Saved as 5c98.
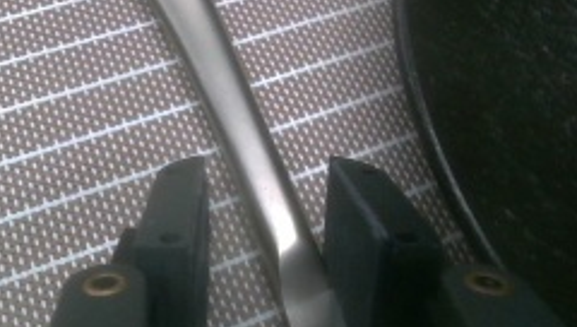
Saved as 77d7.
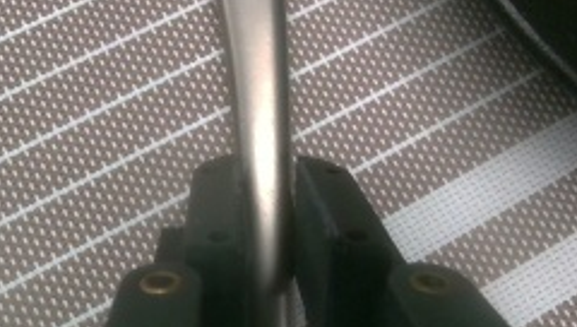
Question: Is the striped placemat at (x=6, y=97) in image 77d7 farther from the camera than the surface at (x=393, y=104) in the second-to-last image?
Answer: No

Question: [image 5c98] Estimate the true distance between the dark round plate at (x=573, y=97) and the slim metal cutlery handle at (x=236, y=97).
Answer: 7.7 cm

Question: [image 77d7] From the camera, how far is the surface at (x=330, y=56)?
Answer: 12.1 cm

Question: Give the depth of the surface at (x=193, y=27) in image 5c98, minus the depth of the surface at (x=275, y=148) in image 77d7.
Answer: 2.6 cm

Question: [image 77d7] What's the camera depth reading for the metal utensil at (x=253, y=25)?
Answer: 10.1 cm

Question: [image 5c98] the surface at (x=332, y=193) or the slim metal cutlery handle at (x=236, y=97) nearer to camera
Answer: The surface at (x=332, y=193)

